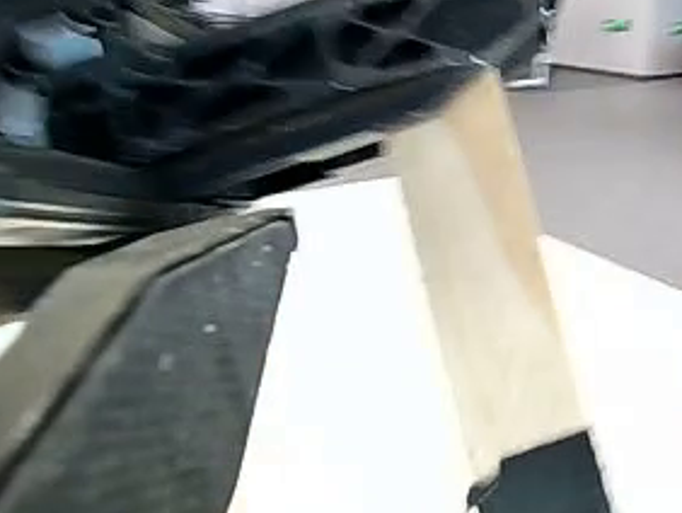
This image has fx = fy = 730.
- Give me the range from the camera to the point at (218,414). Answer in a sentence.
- The point at (218,414) sits about 0.086 m away.
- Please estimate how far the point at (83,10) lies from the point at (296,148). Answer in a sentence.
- They're about 0.056 m apart.
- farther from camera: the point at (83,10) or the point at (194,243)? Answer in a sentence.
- The point at (83,10) is more distant.
